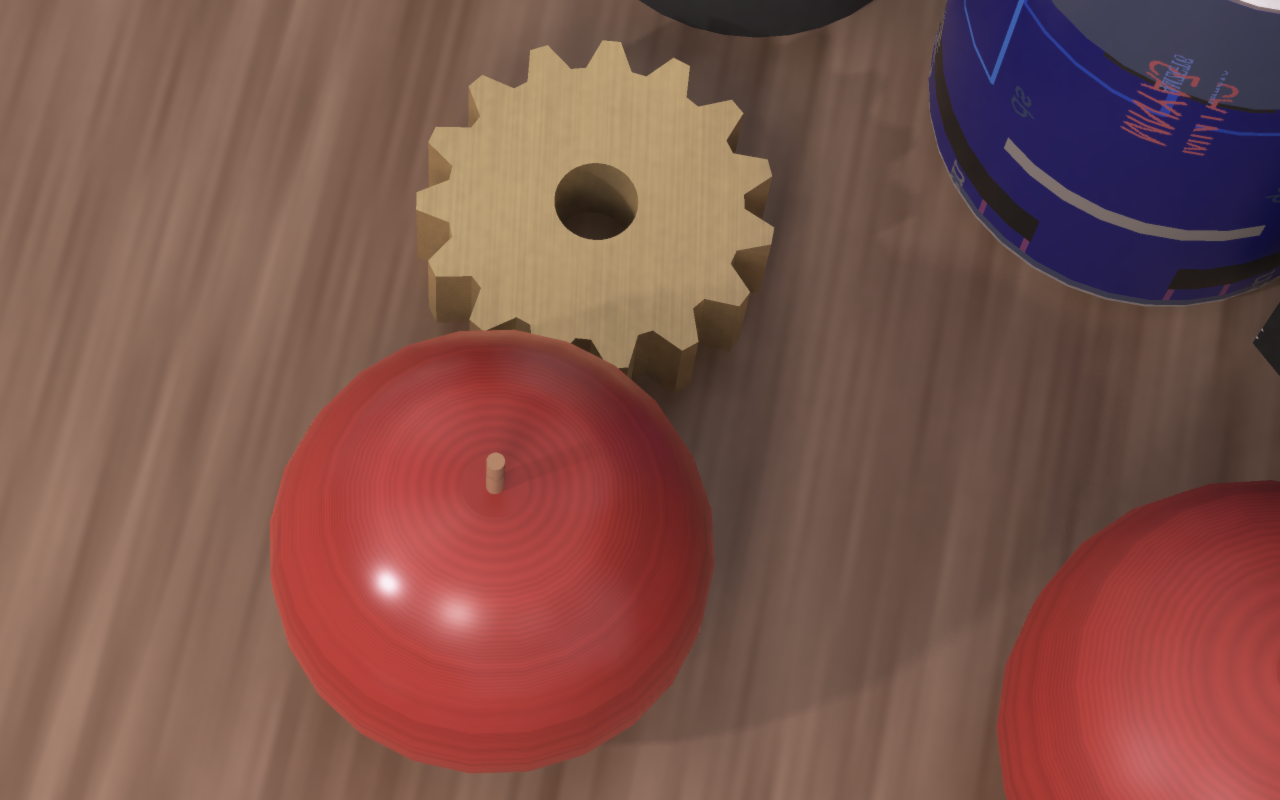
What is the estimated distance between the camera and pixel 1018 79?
1.518ft

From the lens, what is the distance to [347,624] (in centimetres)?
43.0

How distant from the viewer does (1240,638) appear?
41.8 centimetres

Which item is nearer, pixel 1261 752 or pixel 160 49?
pixel 1261 752

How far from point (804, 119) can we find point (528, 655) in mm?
129

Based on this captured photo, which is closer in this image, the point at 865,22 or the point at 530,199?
the point at 530,199

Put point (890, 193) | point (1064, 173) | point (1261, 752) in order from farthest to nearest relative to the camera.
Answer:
point (890, 193) > point (1064, 173) > point (1261, 752)

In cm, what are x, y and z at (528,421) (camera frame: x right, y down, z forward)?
(-1.6, 0.3, 43.2)

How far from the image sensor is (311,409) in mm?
493

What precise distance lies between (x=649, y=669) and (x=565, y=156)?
3.67 inches

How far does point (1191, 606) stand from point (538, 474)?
9.1cm

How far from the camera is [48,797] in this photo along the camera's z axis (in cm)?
46.9

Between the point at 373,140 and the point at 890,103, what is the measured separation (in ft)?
0.284

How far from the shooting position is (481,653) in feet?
1.396

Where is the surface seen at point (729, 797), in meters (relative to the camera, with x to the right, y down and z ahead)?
(0.014, 0.061, 0.475)

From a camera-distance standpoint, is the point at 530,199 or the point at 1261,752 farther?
the point at 530,199

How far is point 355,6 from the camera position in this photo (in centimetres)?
51.8

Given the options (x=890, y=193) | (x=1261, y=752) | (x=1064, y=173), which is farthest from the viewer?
(x=890, y=193)

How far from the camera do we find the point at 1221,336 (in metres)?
0.506

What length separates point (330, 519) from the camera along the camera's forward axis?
0.432 metres

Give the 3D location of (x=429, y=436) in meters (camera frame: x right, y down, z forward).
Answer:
(-0.029, 0.005, 0.430)

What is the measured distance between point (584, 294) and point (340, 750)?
3.14 inches

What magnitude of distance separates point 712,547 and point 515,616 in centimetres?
4.0
